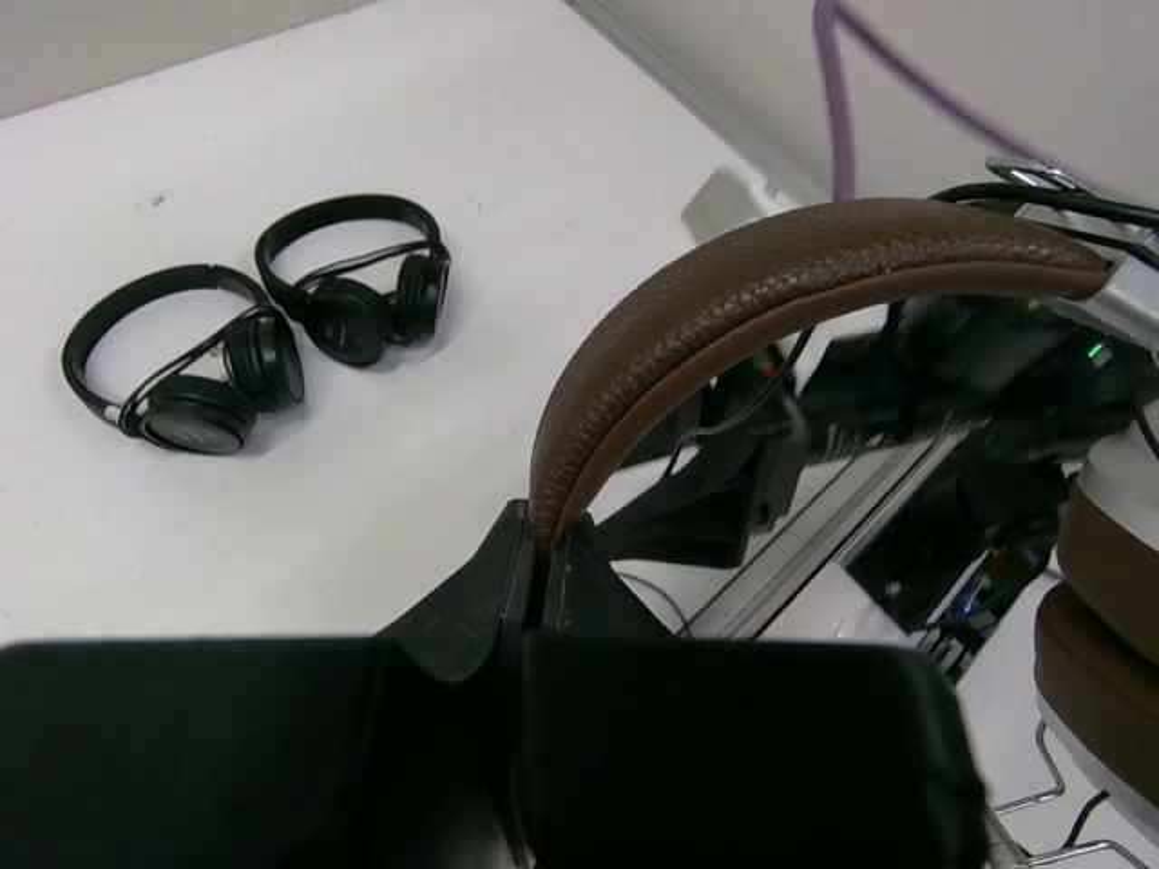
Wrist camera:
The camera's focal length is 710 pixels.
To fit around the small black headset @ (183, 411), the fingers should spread 14 cm.
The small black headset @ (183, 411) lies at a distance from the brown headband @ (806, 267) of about 46 cm.
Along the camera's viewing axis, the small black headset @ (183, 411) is 46 cm out.
